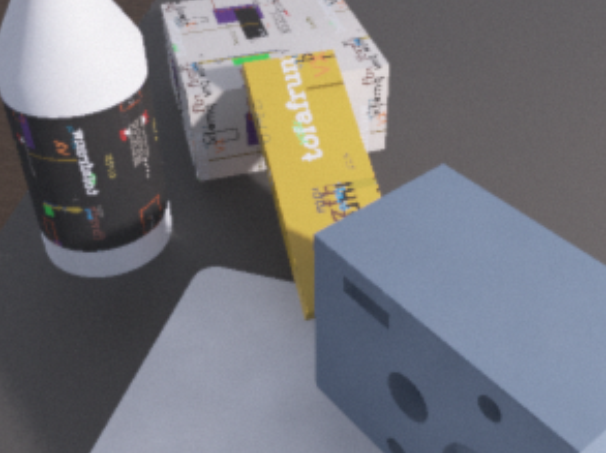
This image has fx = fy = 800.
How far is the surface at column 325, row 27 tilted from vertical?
Approximately 90 degrees.
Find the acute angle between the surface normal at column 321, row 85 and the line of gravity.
Approximately 26 degrees.
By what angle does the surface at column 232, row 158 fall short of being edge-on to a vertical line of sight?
Approximately 0 degrees.
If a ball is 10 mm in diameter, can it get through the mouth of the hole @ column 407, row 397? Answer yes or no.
Yes.
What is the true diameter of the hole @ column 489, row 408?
Approximately 8 mm.
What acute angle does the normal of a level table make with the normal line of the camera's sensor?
Approximately 49 degrees.
